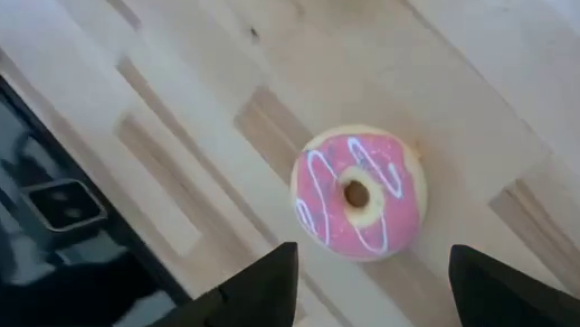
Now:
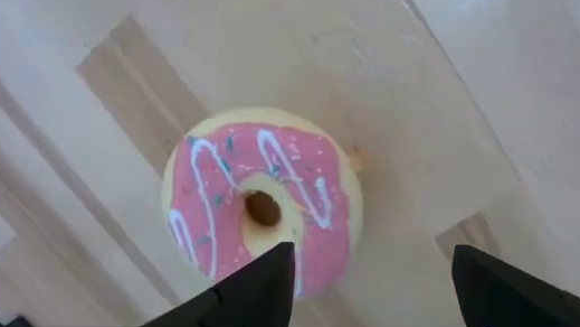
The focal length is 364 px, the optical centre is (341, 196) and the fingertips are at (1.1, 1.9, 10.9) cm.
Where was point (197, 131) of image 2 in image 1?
[309, 146]
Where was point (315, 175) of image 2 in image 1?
[387, 162]
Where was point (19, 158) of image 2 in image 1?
[202, 184]
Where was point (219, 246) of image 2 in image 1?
[330, 221]
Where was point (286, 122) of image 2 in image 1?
[364, 131]
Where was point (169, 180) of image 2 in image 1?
[294, 182]
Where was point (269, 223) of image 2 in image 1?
[360, 205]
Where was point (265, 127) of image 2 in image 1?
[351, 135]
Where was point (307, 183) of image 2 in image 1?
[383, 168]
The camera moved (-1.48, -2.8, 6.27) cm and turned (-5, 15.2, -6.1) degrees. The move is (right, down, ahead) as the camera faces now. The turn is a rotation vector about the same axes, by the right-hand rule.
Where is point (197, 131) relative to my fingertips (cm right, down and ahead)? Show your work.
Match in image 1: (309, 146)
Lens distortion: small
Corrected for the turn = (309, 146) rotated by (5, -15.2, 6.1) degrees = (213, 100)
Parallax in y = 100 - 131 = -31 px
Pixels from centre = 100 - 196 = -96 px
Depth = (focal length * move down - pixels from centre * move ahead) / parallax = (364 * (-2.8) - (-96) * 6.27) / (-31) = (-1019.2 - (-601.92)) / (-31) = -417.28 / (-31) = 13.5 cm
Right of the camera = (x - centre x) * depth / focal length = (197 - 341) * 13.5 / 364 = -5.3 cm
Down from the camera = (y - centre y) * depth / focal length = (131 - 196) * 13.5 / 364 = -2.4 cm
Offset = (right, down, depth) - fingertips = (-5.3, -2.4, 13.5) - (1.1, 1.9, 10.9) = (-6.4, -4.3, 2.6) cm
Between the fingers? no
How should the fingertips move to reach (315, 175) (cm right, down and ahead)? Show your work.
Match in image 1: (387, 162)
Lens distortion: small
Corrected for the turn = (387, 162) rotated by (5, -15.2, 6.1) degrees = (295, 129)
Parallax in y = 129 - 175 = -46 px
Pixels from centre = 129 - 196 = -67 px
Depth = (focal length * move down - pixels from centre * move ahead) / parallax = (364 * (-2.8) - (-67) * 6.27) / (-46) = (-1019.2 - (-420.09)) / (-46) = -599.11 / (-46) = 13.0 cm
Right of the camera = (x - centre x) * depth / focal length = (315 - 341) * 13.0 / 364 = -0.9 cm
Down from the camera = (y - centre y) * depth / focal length = (175 - 196) * 13.0 / 364 = -0.8 cm
Offset = (right, down, depth) - fingertips = (-0.9, -0.8, 13.0) - (1.1, 1.9, 10.9) = (-2.0, -2.7, 2.1) cm
Between the fingers? no
